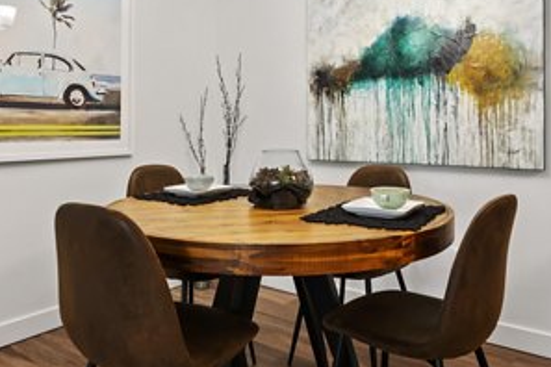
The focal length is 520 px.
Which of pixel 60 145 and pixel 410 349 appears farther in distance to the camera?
pixel 60 145

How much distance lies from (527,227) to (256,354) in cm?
147

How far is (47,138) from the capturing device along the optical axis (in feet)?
9.03

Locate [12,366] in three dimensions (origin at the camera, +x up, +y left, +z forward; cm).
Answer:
(-83, 122, 249)

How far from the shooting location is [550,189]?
2.60 meters

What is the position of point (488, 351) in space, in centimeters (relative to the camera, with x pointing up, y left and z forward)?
(-82, -105, 276)

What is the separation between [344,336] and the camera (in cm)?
175

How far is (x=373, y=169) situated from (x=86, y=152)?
161cm

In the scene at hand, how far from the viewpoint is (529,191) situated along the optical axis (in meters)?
2.66

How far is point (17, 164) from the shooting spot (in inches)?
105

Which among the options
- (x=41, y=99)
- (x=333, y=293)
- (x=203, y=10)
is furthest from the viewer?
(x=203, y=10)

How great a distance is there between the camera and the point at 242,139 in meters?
3.75

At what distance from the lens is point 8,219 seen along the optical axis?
266 cm

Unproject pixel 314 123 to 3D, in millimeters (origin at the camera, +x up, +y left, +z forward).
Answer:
(395, -244, 3319)

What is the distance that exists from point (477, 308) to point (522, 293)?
139 cm

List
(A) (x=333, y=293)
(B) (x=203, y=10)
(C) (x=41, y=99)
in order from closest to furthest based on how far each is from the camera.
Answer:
1. (A) (x=333, y=293)
2. (C) (x=41, y=99)
3. (B) (x=203, y=10)

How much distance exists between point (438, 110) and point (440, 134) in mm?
130

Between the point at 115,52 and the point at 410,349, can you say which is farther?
the point at 115,52

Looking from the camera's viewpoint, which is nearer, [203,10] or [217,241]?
[217,241]

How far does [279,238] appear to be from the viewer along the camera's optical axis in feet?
4.60

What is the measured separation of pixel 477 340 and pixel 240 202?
3.04 feet

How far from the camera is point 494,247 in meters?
1.50

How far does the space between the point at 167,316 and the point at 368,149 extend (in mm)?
2010
